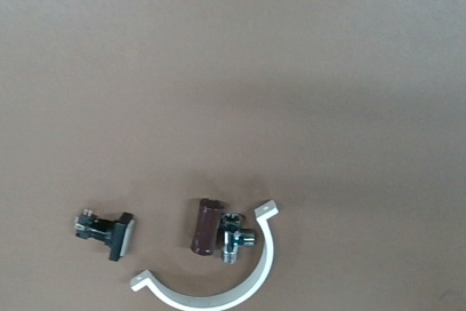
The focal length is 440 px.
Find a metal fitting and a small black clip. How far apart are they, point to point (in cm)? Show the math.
Metal fitting: pixel (231, 239), depth: about 51.8 cm
Small black clip: pixel (106, 231), depth: about 50.8 cm
Offset across the image: about 14.4 cm
Depth offset = 51.8 - 50.8 = 1.0 cm
Distance = sqrt(offset across the image^2 + depth offset^2) = sqrt(14.4^2 + 1.0^2) = 14.4 cm
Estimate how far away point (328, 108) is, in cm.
48.7
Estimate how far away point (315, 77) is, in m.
0.475
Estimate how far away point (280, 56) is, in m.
0.468
